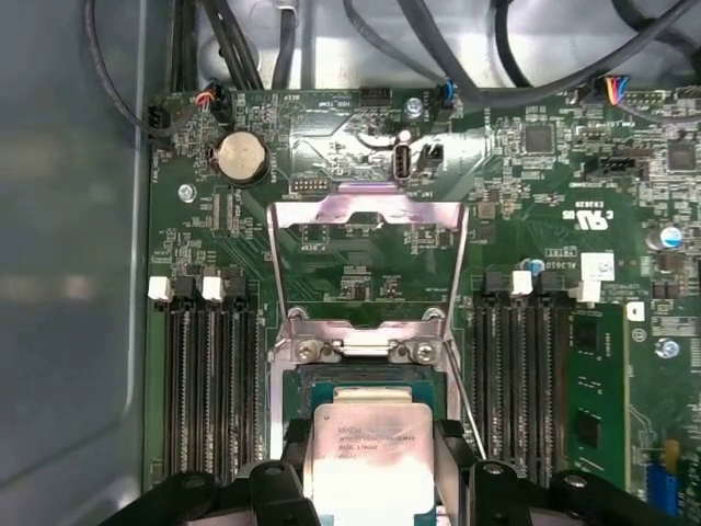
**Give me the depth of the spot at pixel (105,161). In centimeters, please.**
It's roughly 15.6 centimeters from the lens.

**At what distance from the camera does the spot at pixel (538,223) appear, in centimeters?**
Around 17.6 centimeters.

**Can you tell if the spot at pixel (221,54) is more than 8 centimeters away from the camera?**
yes

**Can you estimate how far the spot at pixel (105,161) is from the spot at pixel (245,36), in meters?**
Estimated: 0.093 meters.

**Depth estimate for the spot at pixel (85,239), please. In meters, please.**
The depth is 0.145 meters.

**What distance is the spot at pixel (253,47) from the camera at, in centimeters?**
Roughly 20.2 centimeters from the viewpoint.

